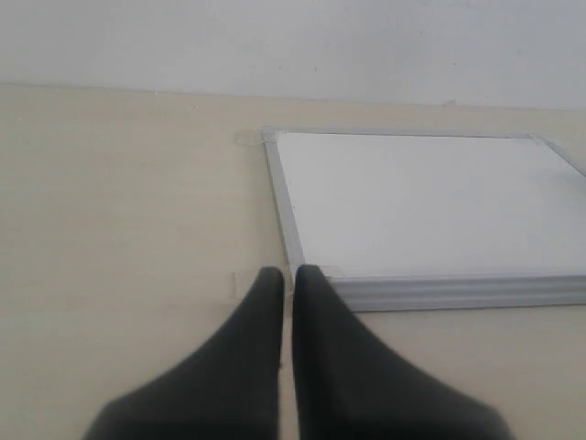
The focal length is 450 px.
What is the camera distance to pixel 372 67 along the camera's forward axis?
0.66 metres

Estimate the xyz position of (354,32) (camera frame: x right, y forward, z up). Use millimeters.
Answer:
(88, 626, 231)

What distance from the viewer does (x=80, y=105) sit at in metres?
0.58

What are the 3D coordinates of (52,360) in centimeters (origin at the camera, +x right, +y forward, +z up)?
(-15.1, 28.8, -10.2)

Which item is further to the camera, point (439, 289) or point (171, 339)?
point (439, 289)

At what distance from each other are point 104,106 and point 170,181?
200 mm

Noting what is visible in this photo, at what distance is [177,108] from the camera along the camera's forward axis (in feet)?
1.99

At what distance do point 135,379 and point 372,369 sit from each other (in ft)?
0.83

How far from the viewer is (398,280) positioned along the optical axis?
357 millimetres

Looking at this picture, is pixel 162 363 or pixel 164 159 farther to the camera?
pixel 164 159

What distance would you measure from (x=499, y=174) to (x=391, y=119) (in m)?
0.17

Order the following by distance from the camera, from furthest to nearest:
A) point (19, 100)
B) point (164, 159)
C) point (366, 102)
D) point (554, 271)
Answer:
point (366, 102) > point (19, 100) > point (164, 159) > point (554, 271)

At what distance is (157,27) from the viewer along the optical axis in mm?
590

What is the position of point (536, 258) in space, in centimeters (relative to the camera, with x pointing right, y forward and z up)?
(22.6, 41.9, -5.5)

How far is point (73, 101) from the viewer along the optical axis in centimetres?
59.3

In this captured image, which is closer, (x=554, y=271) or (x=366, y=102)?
(x=554, y=271)

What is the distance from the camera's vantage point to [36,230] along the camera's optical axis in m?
0.38

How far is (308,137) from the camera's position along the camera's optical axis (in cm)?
57.9

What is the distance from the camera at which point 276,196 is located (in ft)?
1.50

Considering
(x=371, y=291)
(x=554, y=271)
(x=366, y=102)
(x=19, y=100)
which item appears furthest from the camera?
(x=366, y=102)

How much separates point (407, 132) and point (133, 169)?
1.178 ft

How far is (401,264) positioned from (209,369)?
34.0 cm

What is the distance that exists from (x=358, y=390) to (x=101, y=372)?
0.872 feet
